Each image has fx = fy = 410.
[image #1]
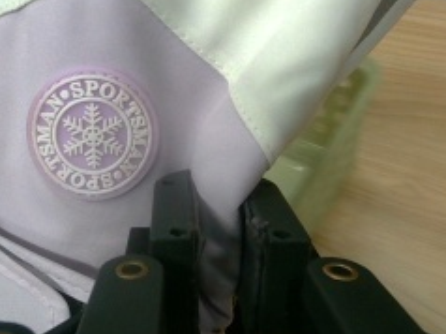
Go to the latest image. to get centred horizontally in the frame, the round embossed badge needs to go right.
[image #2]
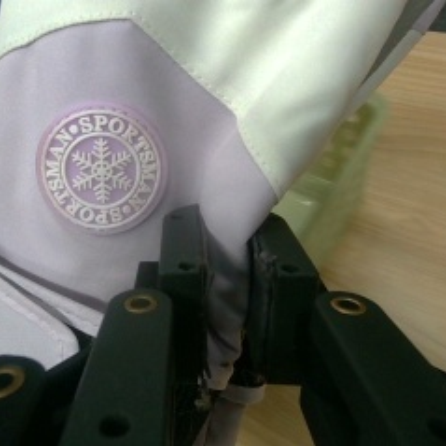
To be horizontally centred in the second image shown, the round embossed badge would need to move right.
